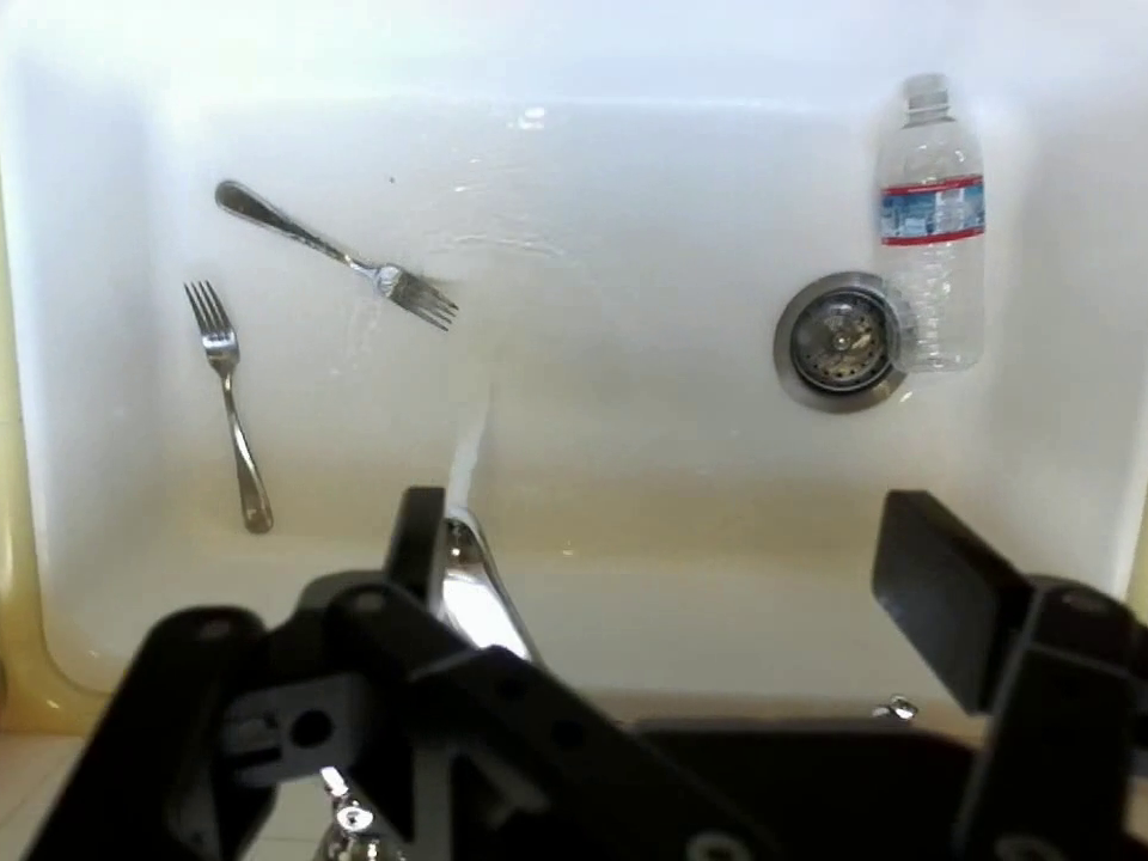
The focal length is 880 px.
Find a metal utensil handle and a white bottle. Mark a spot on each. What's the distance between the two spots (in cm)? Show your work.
Metal utensil handle: pixel (239, 201), depth ≈ 67.9 cm
White bottle: pixel (930, 153), depth ≈ 61.4 cm
Difference in the image plane ≈ 50.3 cm
Depth difference = 67.9 − 61.4 = 6.5 cm
Total distance = √(difference in the image plane² + depth difference²) = √(50.3² + 6.5²) = 50.7 cm
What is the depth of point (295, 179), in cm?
67.5
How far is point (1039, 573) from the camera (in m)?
0.621
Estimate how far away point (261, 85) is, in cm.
65.5
